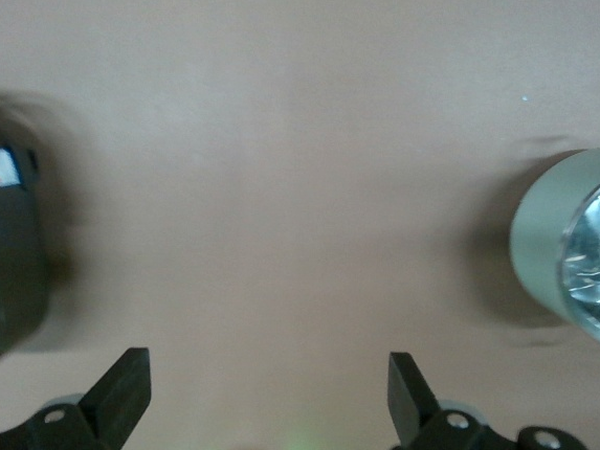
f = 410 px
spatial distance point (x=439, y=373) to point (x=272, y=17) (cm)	59.9
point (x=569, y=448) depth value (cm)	9.4
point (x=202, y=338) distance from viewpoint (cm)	65.9
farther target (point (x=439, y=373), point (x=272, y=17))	point (x=439, y=373)
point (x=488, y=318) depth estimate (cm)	63.9
